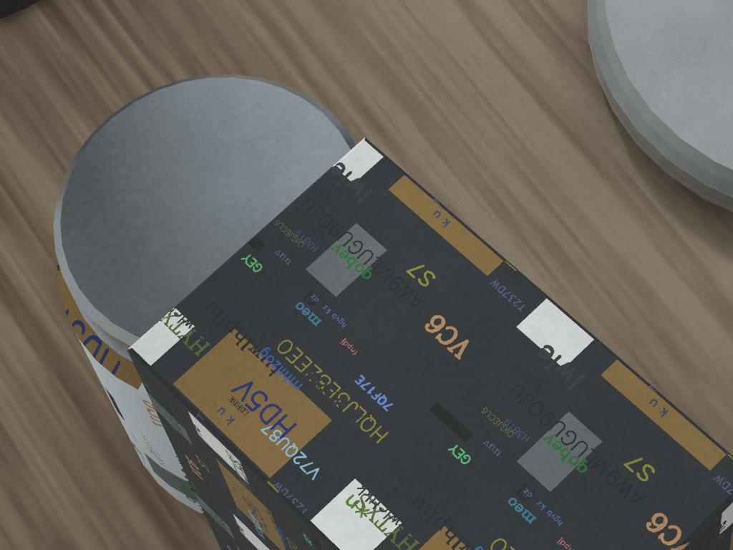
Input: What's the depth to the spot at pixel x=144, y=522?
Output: 59.9 cm
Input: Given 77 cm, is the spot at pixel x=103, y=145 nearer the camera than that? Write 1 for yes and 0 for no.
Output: 1
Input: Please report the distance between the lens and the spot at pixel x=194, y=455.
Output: 46.1 cm
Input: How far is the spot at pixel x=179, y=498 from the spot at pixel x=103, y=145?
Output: 10.9 cm
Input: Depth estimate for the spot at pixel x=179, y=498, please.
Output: 59.2 cm
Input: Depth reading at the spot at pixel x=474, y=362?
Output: 42.4 cm
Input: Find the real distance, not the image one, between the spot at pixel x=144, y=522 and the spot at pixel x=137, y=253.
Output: 11.0 cm
